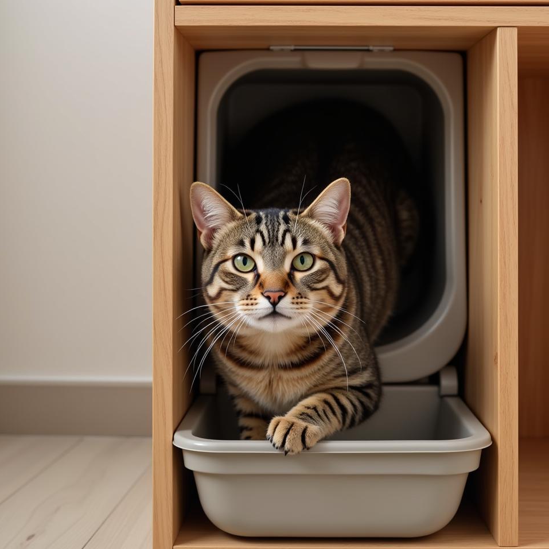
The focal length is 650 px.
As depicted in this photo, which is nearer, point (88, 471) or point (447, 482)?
point (447, 482)

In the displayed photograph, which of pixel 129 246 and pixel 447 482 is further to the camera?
pixel 129 246

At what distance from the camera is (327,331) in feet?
3.68

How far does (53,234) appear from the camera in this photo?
1.72m

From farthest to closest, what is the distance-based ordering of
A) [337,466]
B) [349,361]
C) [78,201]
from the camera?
1. [78,201]
2. [349,361]
3. [337,466]

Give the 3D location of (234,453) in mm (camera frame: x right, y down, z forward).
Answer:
(-59, 262, 957)

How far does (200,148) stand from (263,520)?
65 cm

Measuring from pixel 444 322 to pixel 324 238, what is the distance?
310mm

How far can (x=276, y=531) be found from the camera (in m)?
1.00

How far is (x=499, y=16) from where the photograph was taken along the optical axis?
0.99 metres

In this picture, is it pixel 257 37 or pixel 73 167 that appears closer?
pixel 257 37

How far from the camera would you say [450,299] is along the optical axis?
1245mm

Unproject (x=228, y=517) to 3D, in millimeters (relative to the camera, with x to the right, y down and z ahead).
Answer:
(-70, 368, 989)

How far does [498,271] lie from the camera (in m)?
0.99

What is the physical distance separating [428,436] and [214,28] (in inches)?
33.8

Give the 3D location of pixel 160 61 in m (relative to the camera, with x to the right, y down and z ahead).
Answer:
(-0.17, -0.32, 0.98)

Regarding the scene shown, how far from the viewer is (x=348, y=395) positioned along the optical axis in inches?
43.2

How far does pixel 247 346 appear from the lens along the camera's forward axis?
1118 mm

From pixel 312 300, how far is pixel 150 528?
517 mm

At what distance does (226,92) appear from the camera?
1379 millimetres

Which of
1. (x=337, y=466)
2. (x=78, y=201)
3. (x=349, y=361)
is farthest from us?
(x=78, y=201)

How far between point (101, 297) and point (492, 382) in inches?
42.0

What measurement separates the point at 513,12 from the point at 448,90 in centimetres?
25
